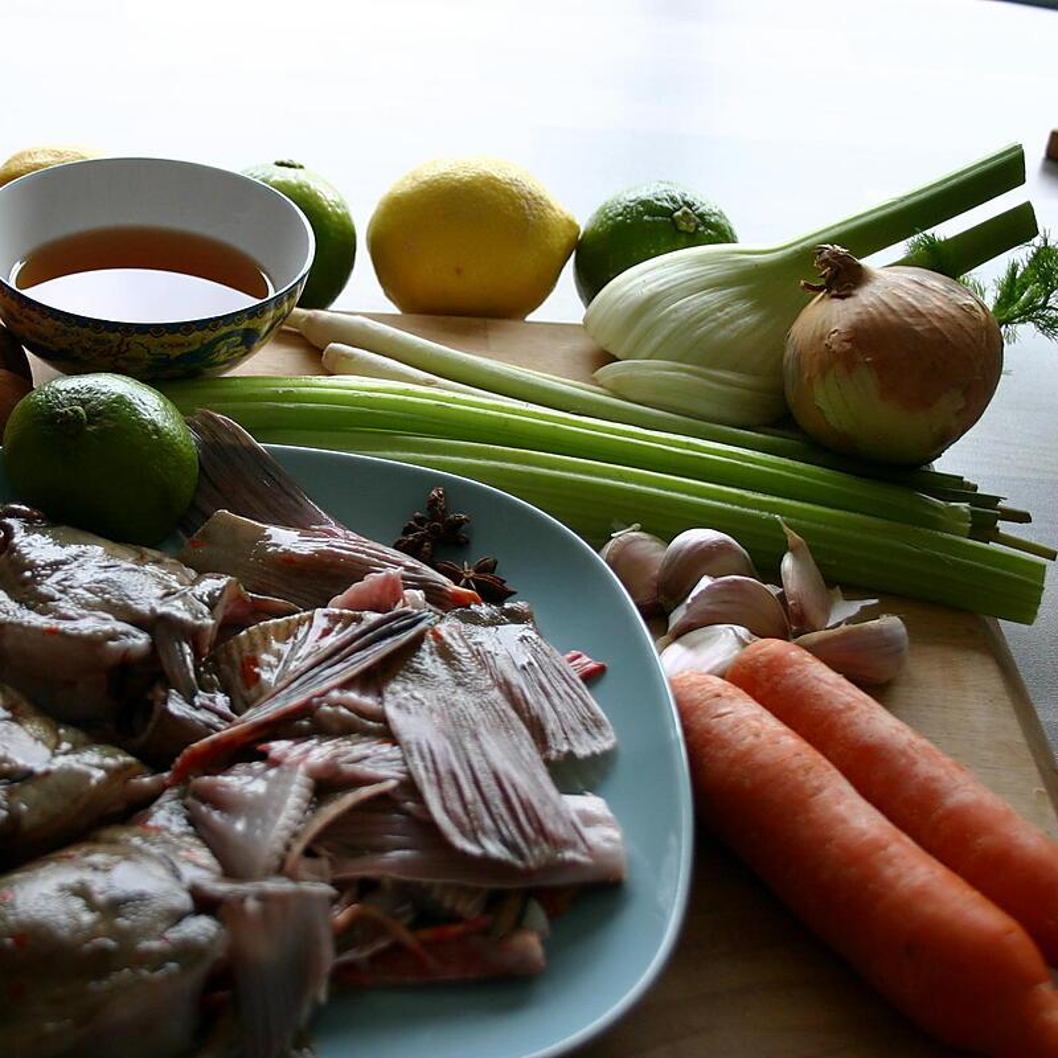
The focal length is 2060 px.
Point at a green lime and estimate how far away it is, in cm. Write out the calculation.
Location: (103, 455)
Edge pixels: (11, 418), (192, 493)
Size in pixels = sqrt((192 - 11)^2 + (493 - 418)^2) = 196 px
Physical size ≈ 6.0 cm
Distance = focal length * physical size / size in pixels = 2060 * 6.0 / 196 = 63.1 cm
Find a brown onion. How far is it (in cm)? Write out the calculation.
Location: (890, 360)
Edge pixels: (788, 335), (996, 386)
Size in pixels = sqrt((996 - 788)^2 + (386 - 335)^2) = 214 px
Physical size ≈ 7.1 cm
Distance = focal length * physical size / size in pixels = 2060 * 7.1 / 214 = 68.3 cm
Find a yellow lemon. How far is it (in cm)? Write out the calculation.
Location: (470, 240)
Edge pixels: (368, 238), (577, 238)
Size in pixels = 577 - 368 = 209 px
Physical size ≈ 7.9 cm
Distance = focal length * physical size / size in pixels = 2060 * 7.9 / 209 = 77.9 cm
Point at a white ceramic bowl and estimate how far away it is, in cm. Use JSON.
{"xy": [140, 206], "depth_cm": 75.1}
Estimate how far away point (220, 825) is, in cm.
52.9
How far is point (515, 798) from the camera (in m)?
0.540
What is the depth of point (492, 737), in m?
0.553
